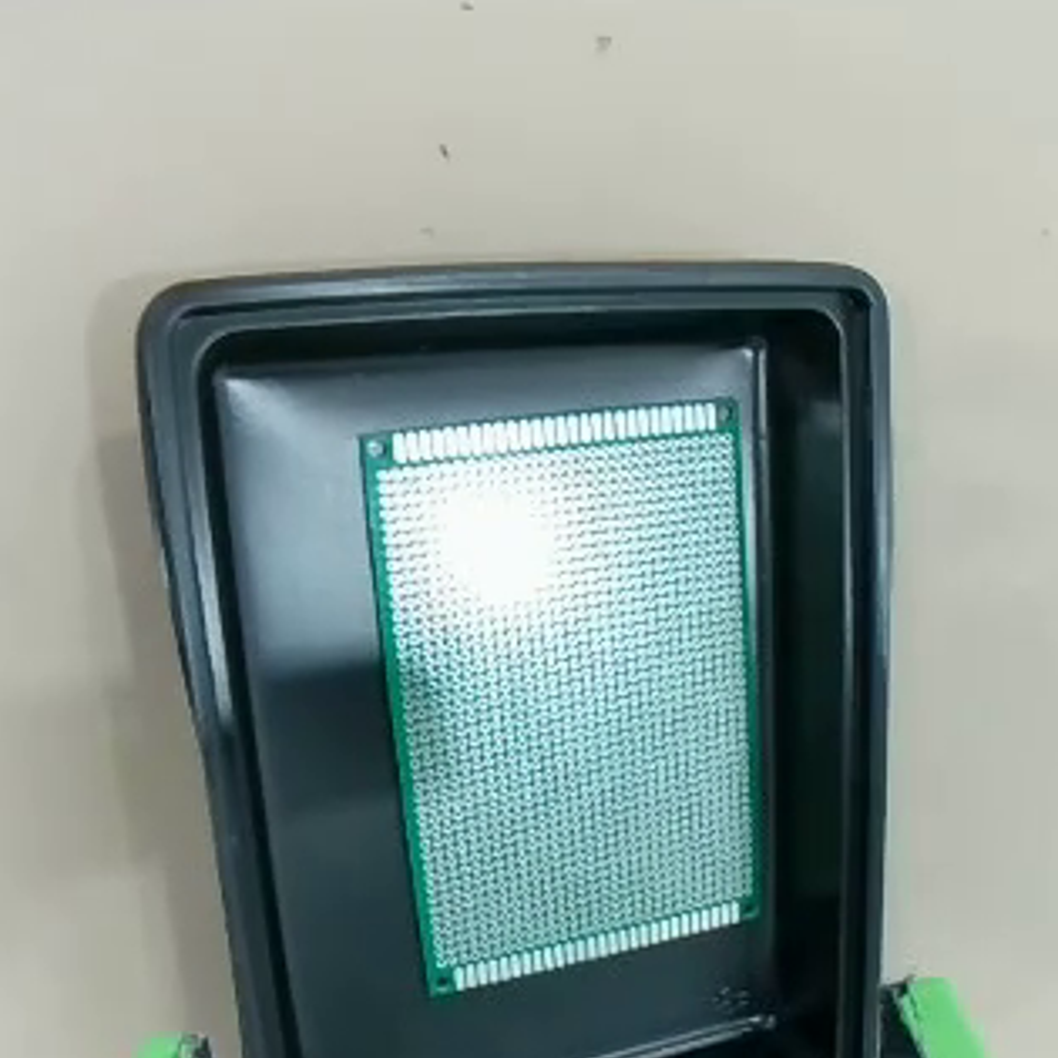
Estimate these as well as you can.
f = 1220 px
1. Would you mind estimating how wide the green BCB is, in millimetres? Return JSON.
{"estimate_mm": 80}
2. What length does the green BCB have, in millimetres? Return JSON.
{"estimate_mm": 118}
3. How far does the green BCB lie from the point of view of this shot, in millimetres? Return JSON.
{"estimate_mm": 249}
